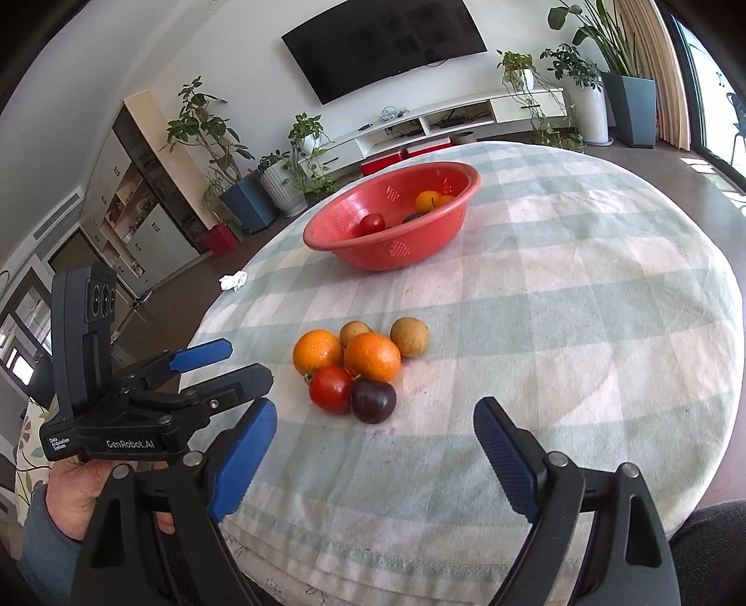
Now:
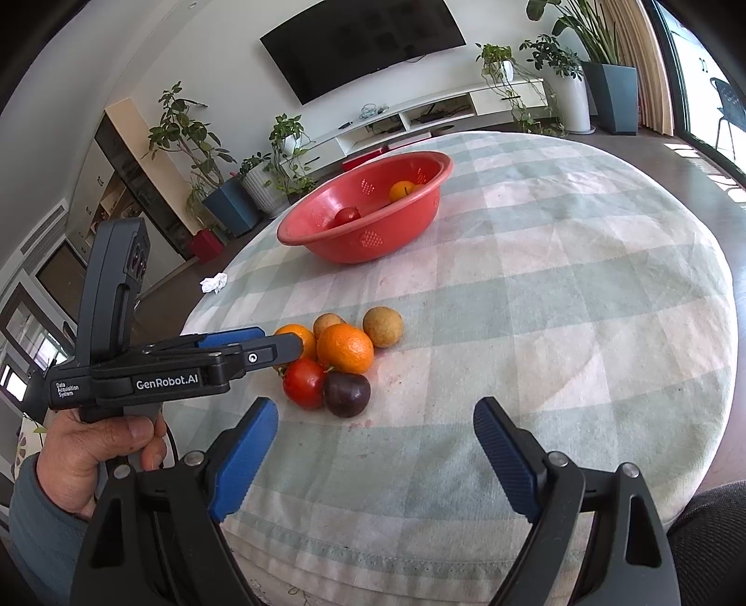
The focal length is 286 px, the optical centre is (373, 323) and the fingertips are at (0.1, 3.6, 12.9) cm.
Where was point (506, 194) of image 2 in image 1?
[529, 209]
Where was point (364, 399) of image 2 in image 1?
[390, 407]
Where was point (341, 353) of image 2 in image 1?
[370, 362]
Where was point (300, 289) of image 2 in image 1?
[323, 293]
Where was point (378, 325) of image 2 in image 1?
[406, 335]
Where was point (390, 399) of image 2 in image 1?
[414, 408]
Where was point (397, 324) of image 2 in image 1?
[424, 335]
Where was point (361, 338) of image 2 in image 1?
[390, 347]
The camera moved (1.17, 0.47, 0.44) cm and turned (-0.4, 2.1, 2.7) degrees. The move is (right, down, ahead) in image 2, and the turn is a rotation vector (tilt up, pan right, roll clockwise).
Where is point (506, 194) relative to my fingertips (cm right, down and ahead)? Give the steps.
In image 1: (529, 209)
Lens distortion: too large to triangulate
Estimated depth ≈ 25.7 cm
Right of the camera ≈ 14.0 cm
Down from the camera ≈ -13.7 cm
Offset = (right, down, depth) - fingertips = (14.0, -13.7, 25.7) - (0.1, 3.6, 12.9) = (13.9, -17.3, 12.8) cm
Between the fingers? no
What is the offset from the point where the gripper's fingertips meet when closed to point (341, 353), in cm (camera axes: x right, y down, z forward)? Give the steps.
In image 1: (370, 362)
Lens distortion: small
With the camera's turn undone = (370, 362) rotated by (0.4, -2.1, -2.7) degrees = (361, 360)
Disparity in x = 361 - 341 = 20 px
Pixels from centre = 361 - 373 = -12 px
Depth = (focal length · move right - pixels from centre · move ahead) / disparity = (286 · 1.17 - (-12) · 0.44) / 20 = (334.62 - (-5.28)) / 20 = 339.9 / 20 = 17.0 cm
Right of the camera = (x - centre x) · depth / focal length = (341 - 373) · 17.0 / 286 = -1.9 cm
Down from the camera = (y - centre y) · depth / focal length = (353 - 323) · 17.0 / 286 = 1.8 cm
Offset = (right, down, depth) - fingertips = (-1.9, 1.8, 17.0) - (0.1, 3.6, 12.9) = (-2.0, -1.8, 4.1) cm
Between the fingers? no
